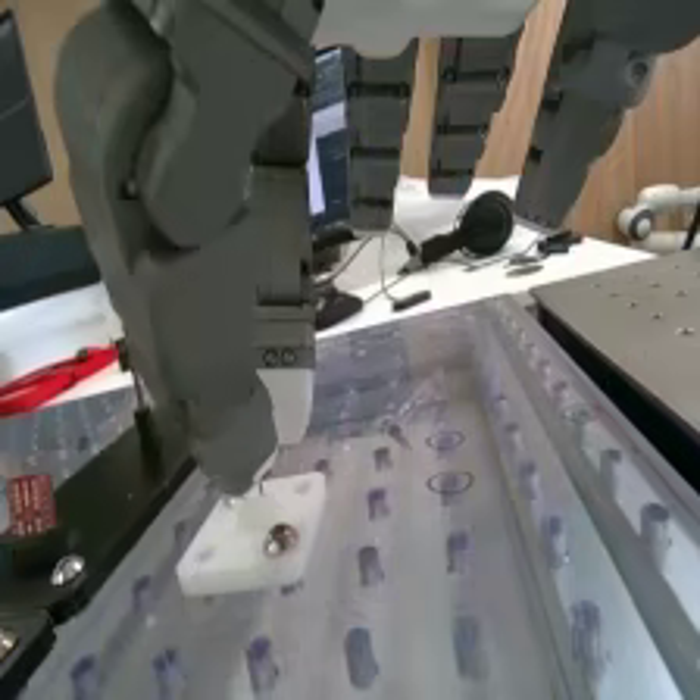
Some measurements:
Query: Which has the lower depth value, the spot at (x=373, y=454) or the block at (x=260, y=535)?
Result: the block at (x=260, y=535)
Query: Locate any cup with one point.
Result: not found
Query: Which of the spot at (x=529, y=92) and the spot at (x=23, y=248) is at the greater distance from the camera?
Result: the spot at (x=529, y=92)
